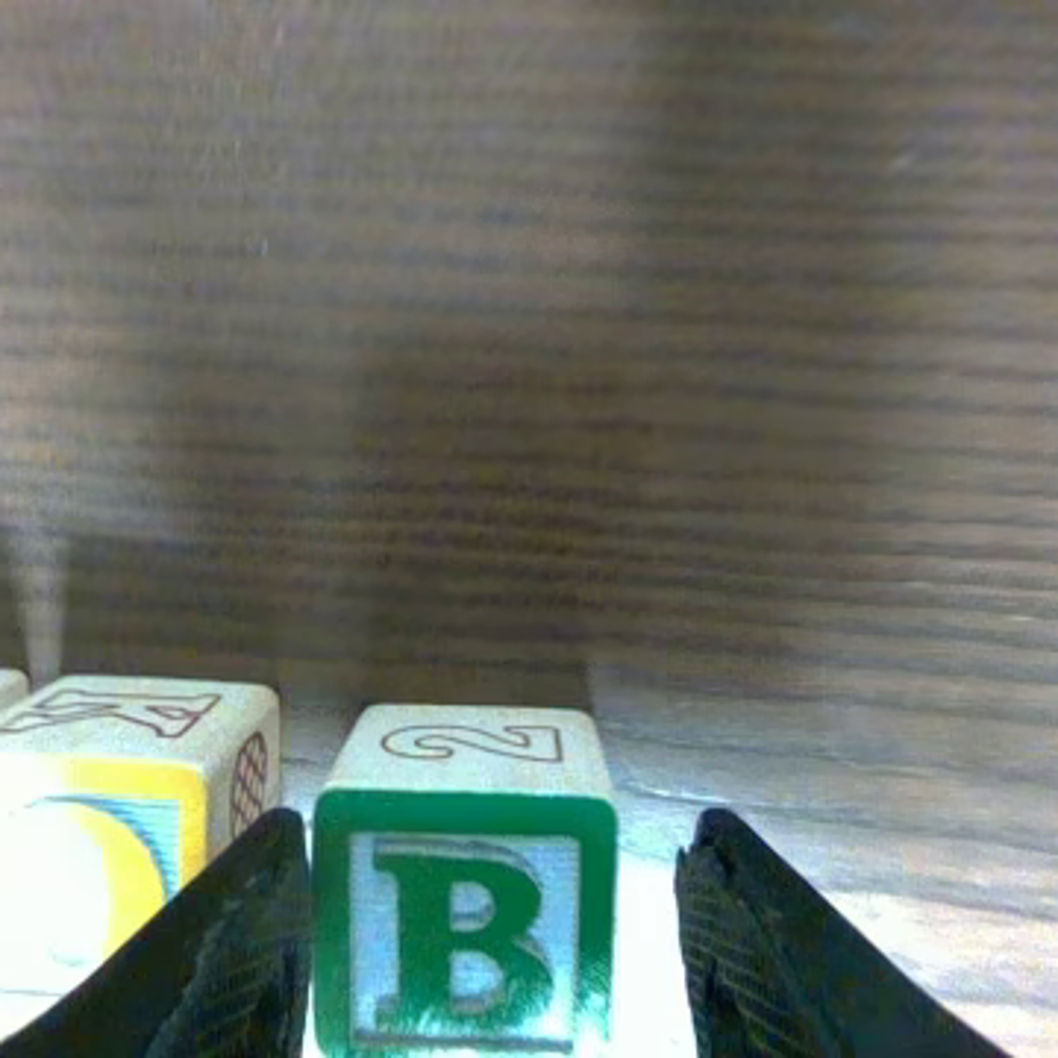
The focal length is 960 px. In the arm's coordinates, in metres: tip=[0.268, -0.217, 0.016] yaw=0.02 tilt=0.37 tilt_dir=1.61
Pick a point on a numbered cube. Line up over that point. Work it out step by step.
Numbered cube: pixel (462, 806)
Spot straight below the gripper: (477, 868)
Offset right in the image ~ -0.001 m
Offset up in the image ~ 0.007 m
Image right, in the arm's axes = (cos(yaw), sin(yaw)) = (cos(0.02), sin(0.02)) = (1.000, 0.020)
Image up, in the arm's axes = (-sin(yaw), cos(yaw)) = (-0.020, 1.000)
Move = offset right * image right + offset up * image up = -0.001 * (1.000, 0.020) + 0.007 * (-0.020, 1.000) = (-0.001, 0.007) m
Target = tip + move = (0.268, -0.217) + (-0.001, 0.007) = (0.267, -0.210) m
Distance to move = sqrt((-0.001)**2 + 0.007**2) = 0.007 m
Lined up to begin with (within 0.02 m)? 0.007 < 0.02, so yes
